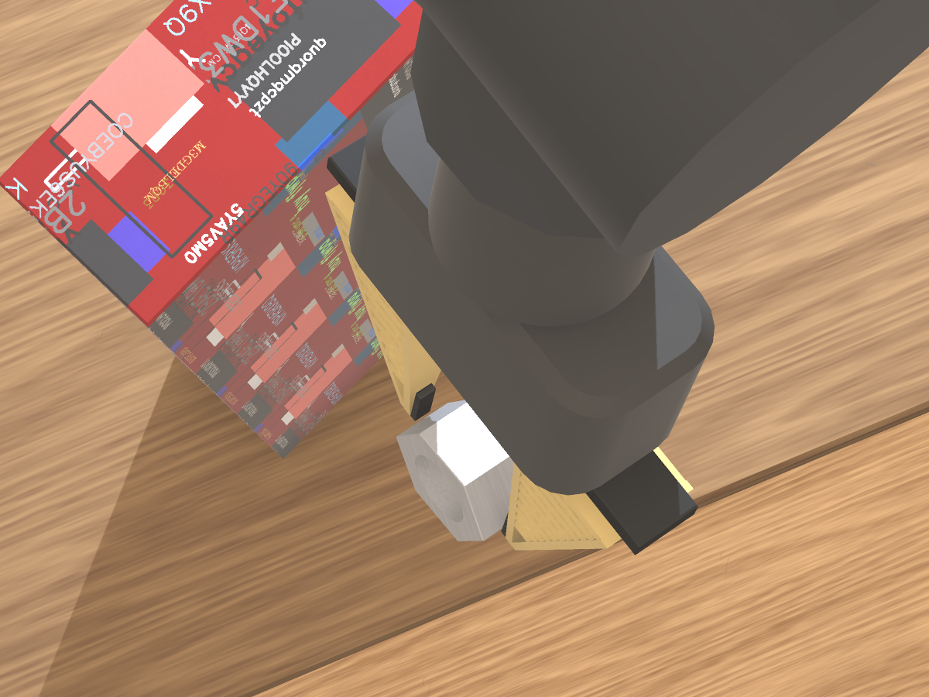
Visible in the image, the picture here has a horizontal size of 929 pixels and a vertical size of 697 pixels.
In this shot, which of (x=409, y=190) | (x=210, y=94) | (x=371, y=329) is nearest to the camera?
(x=409, y=190)

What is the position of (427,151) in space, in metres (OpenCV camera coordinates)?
(-0.008, -0.042, 0.602)

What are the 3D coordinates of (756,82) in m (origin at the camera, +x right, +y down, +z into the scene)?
(0.045, -0.041, 0.431)

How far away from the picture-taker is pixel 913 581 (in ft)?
6.38

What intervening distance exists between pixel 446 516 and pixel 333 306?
0.21m

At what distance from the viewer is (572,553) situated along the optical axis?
1056 mm

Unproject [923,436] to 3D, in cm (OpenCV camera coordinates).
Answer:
(32.0, 6.1, 195.8)

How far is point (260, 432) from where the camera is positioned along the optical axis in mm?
988

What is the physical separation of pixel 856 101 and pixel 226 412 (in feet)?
1.94

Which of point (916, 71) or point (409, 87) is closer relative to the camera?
point (409, 87)

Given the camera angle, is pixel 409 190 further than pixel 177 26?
No

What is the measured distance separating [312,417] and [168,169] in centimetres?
30.4

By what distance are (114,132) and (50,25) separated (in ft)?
1.16

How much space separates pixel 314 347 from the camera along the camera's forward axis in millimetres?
950

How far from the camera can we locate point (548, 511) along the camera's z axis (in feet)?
2.16

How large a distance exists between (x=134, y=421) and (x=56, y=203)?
32.4 centimetres

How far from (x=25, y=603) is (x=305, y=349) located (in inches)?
7.54

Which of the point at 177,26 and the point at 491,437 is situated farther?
the point at 177,26

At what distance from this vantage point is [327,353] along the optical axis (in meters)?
0.98

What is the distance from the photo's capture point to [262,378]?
92.0 cm

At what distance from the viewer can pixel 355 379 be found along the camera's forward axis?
3.477 ft

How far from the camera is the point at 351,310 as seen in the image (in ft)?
3.13

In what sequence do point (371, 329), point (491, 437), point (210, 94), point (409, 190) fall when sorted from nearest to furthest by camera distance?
point (409, 190)
point (491, 437)
point (210, 94)
point (371, 329)
